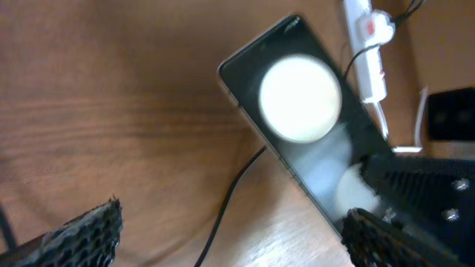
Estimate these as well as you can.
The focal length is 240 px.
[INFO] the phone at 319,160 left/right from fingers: 5.4 cm right
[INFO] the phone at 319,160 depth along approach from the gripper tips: 6.3 cm
